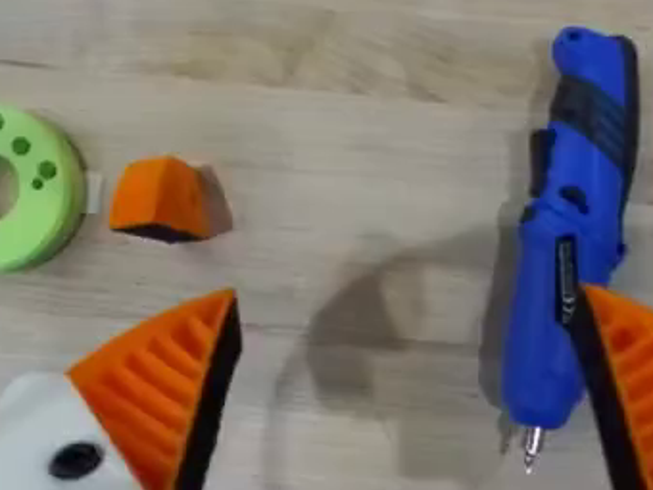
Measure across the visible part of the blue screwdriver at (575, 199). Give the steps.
True size: about 20.2 cm
Edge pixels: (547, 429), (596, 32)
Size in the image = sqrt((596 - 547)^2 + (429 - 32)^2) = 400 px
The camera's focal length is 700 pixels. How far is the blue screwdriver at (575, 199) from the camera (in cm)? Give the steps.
Depth = focal length * true size / size in the image = 700 * 20.2 / 400 = 35.4 cm
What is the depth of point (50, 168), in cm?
37.2
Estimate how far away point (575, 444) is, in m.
0.385
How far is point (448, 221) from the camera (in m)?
0.388
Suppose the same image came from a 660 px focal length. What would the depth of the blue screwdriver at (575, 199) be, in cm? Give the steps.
Depth = focal length * true size / size in the image = 660 * 20.2 / 400 = 33.3 cm
